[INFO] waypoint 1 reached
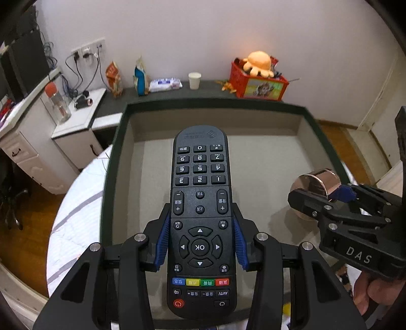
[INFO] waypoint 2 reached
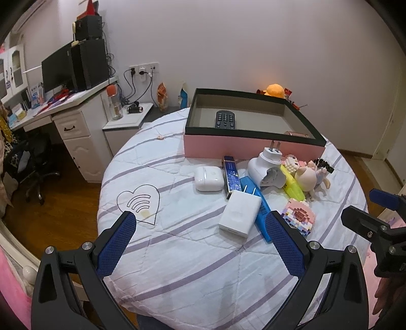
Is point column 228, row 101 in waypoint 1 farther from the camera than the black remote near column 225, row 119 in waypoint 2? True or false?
false

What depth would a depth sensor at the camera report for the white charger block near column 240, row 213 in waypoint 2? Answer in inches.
6.7 in

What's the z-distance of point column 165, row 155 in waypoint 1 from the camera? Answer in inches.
7.8 in

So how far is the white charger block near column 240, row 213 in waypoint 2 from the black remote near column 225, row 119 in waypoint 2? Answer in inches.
9.2 in

